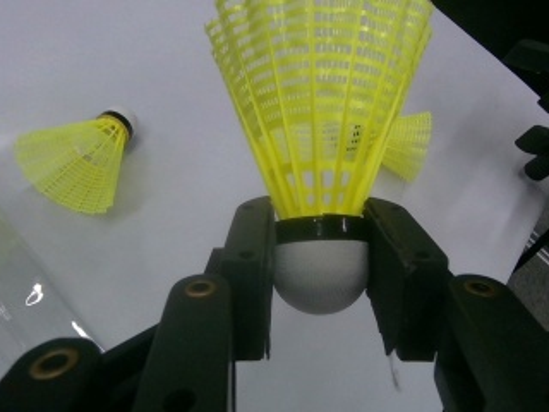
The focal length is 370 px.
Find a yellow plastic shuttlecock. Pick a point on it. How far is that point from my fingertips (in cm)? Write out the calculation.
Where the fingertips would meet: at (316, 227), depth ≈ 11.2 cm
Yellow plastic shuttlecock: at (71, 153), depth ≈ 25.3 cm
Forward = object depth − fingertip depth = 25.3 − 11.2 = 14.1 cm
Right of the fingertips ≈ -15.4 cm
Down from the fingertips ≈ -4.2 cm
Straight-line distance = √(forward² + right² + down²) = √(14.1² + (-15.4)² + (-4.2)²) = 21.3 cm
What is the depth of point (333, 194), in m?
0.08
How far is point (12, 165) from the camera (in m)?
0.25
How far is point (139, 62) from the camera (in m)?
0.32
